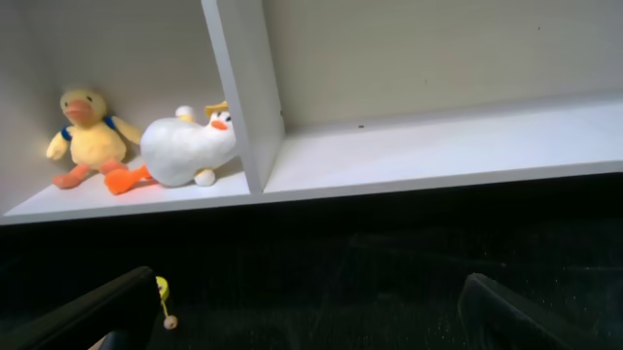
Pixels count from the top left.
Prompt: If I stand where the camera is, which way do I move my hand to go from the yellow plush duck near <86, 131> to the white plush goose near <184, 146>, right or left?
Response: Right.

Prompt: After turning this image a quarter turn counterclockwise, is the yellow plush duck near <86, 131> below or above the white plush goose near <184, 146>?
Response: Below.

